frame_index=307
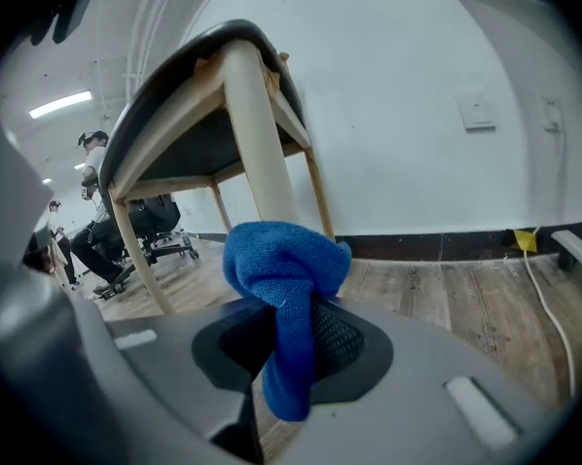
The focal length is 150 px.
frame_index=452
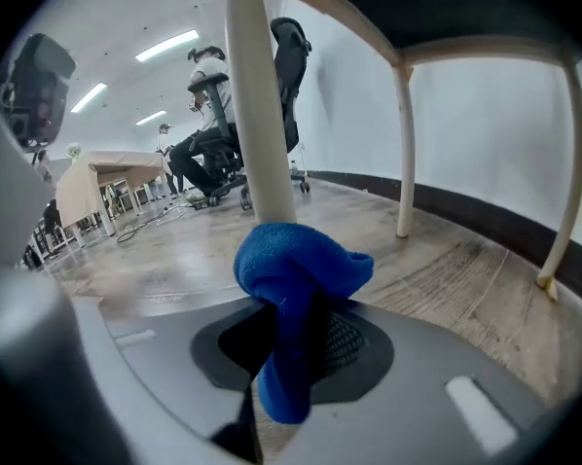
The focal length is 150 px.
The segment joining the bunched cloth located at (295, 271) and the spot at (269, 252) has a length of 2 cm.
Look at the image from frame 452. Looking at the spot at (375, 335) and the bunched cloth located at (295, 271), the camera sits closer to the spot at (375, 335).
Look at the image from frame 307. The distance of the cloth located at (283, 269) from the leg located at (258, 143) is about 9 cm.
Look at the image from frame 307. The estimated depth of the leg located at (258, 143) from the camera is 10 cm.
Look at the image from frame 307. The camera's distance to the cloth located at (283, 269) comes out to 8 cm.
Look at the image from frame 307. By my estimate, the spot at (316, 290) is 9 cm from the camera.
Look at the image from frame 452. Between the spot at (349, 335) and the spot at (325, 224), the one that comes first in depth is the spot at (349, 335).
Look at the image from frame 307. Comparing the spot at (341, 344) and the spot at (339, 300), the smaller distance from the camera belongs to the spot at (341, 344).
